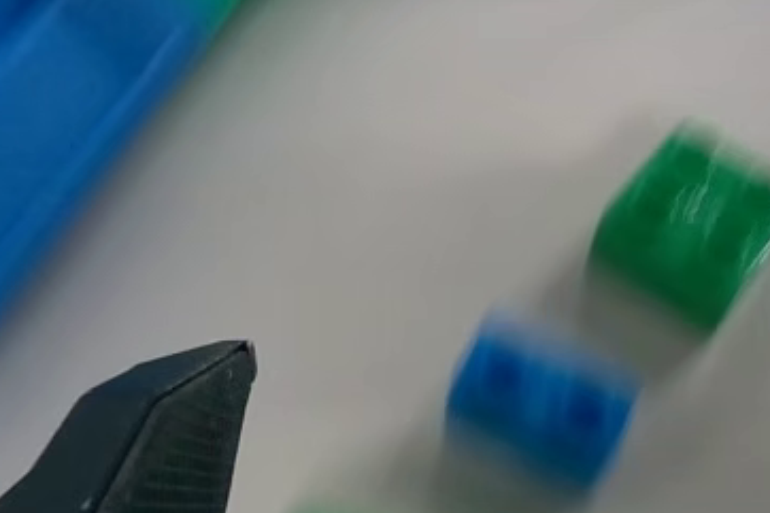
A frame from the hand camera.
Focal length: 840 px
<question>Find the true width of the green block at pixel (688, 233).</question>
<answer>I'd say 3.3cm.</answer>
